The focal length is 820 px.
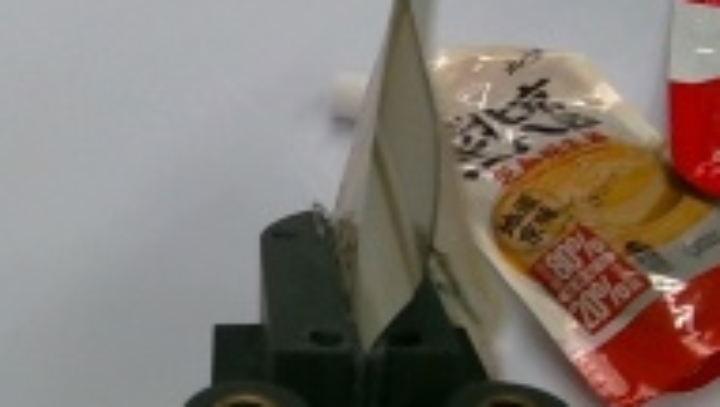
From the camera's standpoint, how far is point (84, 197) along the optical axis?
31.2 centimetres

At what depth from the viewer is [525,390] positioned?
0.260 ft

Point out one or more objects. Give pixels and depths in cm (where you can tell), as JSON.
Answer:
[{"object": "beige spouted pouch", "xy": [578, 216], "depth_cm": 27.6}, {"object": "green snack pouch", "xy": [409, 137]}]

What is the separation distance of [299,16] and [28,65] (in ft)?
0.420

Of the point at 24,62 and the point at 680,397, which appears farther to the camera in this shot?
the point at 24,62

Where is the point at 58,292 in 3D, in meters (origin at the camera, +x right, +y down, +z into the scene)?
(-0.109, 0.032, 0.283)

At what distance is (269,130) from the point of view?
1.095 ft

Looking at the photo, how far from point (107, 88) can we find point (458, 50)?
0.499 ft

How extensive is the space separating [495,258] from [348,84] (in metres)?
0.107

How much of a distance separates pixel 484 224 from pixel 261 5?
0.167 meters

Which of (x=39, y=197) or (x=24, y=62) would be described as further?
(x=24, y=62)

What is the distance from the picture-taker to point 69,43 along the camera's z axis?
37.5cm

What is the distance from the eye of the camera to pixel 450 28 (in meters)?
0.371

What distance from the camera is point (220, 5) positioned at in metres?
0.389

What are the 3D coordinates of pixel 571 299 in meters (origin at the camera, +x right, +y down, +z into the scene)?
(0.064, 0.030, 0.264)

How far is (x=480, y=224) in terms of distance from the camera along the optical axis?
28.7 cm

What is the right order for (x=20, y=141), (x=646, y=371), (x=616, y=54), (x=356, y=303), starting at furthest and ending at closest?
(x=616, y=54), (x=20, y=141), (x=646, y=371), (x=356, y=303)

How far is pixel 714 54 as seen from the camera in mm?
348
